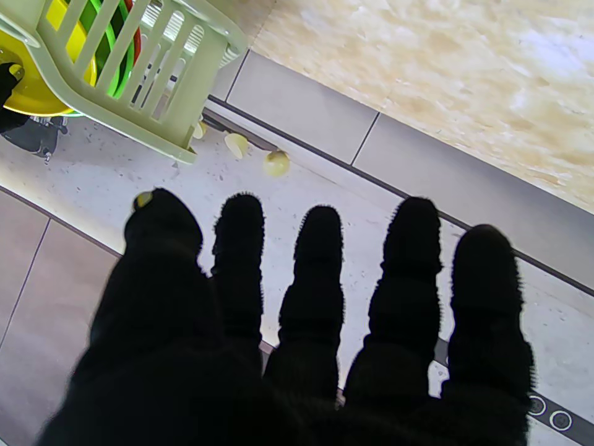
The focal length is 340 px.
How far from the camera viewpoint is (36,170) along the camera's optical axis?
2.092 feet

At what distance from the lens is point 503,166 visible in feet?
1.474

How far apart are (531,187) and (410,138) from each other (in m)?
0.194

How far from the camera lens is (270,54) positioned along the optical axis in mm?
526

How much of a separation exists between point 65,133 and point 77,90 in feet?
1.320

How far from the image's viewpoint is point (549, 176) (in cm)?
40.1

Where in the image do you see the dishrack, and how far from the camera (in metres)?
(139, 86), 0.335 metres

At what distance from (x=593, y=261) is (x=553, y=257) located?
5.6cm

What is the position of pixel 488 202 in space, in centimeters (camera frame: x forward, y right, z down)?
(49.9, 29.1, -3.1)

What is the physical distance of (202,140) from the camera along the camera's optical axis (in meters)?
0.580

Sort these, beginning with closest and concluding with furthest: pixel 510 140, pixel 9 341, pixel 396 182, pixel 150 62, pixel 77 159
pixel 150 62 < pixel 510 140 < pixel 396 182 < pixel 77 159 < pixel 9 341

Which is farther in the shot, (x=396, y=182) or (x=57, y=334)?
(x=57, y=334)

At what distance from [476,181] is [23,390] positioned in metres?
0.932

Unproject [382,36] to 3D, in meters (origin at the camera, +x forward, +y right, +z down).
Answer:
(0.309, 0.079, -0.170)

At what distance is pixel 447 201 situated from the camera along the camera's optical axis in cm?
51.0

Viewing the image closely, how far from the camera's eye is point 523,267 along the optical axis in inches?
19.36

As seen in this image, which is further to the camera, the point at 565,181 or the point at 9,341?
the point at 9,341

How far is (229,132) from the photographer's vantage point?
0.571 m
